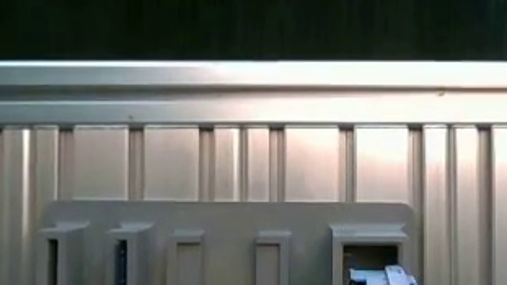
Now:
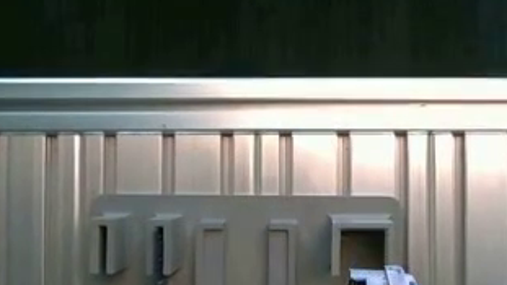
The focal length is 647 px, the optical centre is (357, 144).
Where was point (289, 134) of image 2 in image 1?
[281, 128]
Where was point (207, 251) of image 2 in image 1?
[182, 270]
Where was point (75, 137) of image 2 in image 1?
[24, 132]
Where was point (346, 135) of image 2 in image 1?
[350, 130]
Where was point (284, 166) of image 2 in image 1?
[275, 167]
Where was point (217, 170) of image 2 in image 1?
[195, 171]
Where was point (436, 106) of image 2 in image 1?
[457, 95]
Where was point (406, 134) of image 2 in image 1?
[422, 128]
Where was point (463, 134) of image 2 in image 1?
[490, 128]
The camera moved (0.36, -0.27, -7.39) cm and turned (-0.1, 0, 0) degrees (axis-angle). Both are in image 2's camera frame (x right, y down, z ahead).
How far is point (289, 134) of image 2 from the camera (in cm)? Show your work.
In image 1: (281, 128)
Lens distortion: small
Corrected for the turn = (281, 128) rotated by (0.1, 0, 0) degrees = (281, 127)
Shift in x = 281 - 289 = -8 px, too small to triangulate
Estimated depth ≈ 44.2 cm
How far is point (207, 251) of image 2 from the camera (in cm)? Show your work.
In image 1: (182, 270)
Lens distortion: small
Corrected for the turn = (182, 270) rotated by (0.1, 0, 0) degrees = (182, 269)
Shift in x = 182 - 207 = -25 px
Pixels from centre = 182 - 357 = -175 px
Depth = (focal length × move right - pixels from centre × move ahead) / shift = (647 × 0.36 - (-175) × (-7.39)) / (-25) = (232.92 - 1293.25) / (-25) = -1060.33 / (-25) = 42.4 cm
